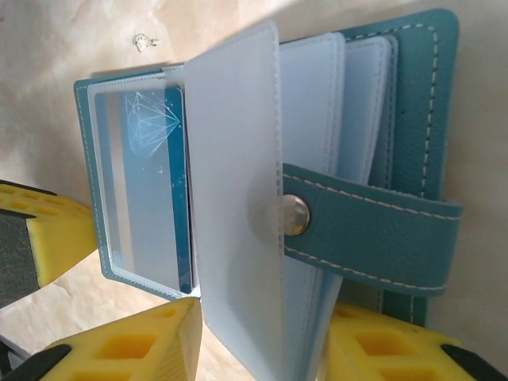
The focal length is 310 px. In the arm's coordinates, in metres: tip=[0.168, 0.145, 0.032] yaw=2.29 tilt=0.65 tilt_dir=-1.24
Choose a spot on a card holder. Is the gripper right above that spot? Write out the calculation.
Card holder: at (362, 225)
Going straight down, the gripper lands at: (256, 311)
Error right in the picture: about 0.030 m
Error up in the picture: about 0.035 m
Picture right, in the arm's axes = (cos(yaw), sin(yaw)) = (cos(2.29), sin(2.29)) = (-0.659, 0.752)
Picture up, in the arm's axes = (-sin(yaw), cos(yaw)) = (-0.752, -0.659)
Move = error right * picture right + error up * picture up = 0.030 * (-0.659, 0.752) + 0.035 * (-0.752, -0.659) = (-0.046, -0.001) m
New position = tip + move = (0.168, 0.145) + (-0.046, -0.001) = (0.122, 0.144) m
Distance to move = sqrt((-0.046)^2 + (-0.001)^2) = 0.046 m
Lined up (within 0.02 m)? 0.046 >= 0.02, so no
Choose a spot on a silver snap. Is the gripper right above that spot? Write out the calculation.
Silver snap: at (295, 209)
Going straight down, the gripper lands at: (256, 311)
Error right in the picture: about 0.016 m
Error up in the picture: about 0.036 m
Picture right, in the arm's axes = (cos(yaw), sin(yaw)) = (cos(2.29), sin(2.29)) = (-0.659, 0.752)
Picture up, in the arm's axes = (-sin(yaw), cos(yaw)) = (-0.752, -0.659)
Move = error right * picture right + error up * picture up = 0.016 * (-0.659, 0.752) + 0.036 * (-0.752, -0.659) = (-0.038, -0.012) m
New position = tip + move = (0.168, 0.145) + (-0.038, -0.012) = (0.130, 0.133) m
Distance to move = sqrt((-0.038)^2 + (-0.012)^2) = 0.040 m
Lined up (within 0.02 m)? 0.040 >= 0.02, so no
